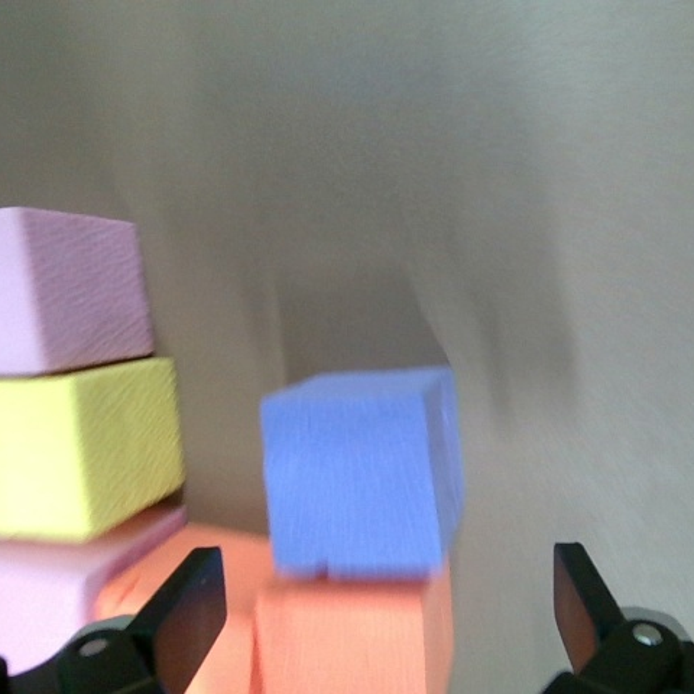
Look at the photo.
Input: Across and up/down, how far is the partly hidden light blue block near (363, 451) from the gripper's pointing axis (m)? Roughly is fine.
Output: The sideways and vertical offset from the gripper's axis to the partly hidden light blue block near (363, 451) is 0.01 m to the left and 0.03 m up.
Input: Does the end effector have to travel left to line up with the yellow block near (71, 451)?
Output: Yes
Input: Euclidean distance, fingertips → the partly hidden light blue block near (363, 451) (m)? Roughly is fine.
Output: Around 0.03 m to the partly hidden light blue block near (363, 451).
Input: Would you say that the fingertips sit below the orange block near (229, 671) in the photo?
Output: No.
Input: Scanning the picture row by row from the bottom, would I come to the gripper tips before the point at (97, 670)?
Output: No.
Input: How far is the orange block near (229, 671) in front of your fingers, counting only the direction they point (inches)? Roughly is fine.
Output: I'd say 1 in.
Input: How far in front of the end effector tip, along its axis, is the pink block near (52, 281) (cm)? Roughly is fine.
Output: The pink block near (52, 281) is 5 cm ahead.
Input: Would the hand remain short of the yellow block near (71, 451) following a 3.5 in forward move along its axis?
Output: No
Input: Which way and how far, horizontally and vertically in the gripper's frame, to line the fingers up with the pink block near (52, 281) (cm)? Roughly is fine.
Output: To line the gripper up with the pink block near (52, 281) in its own frame, it should move 13 cm to the left and 8 cm up.
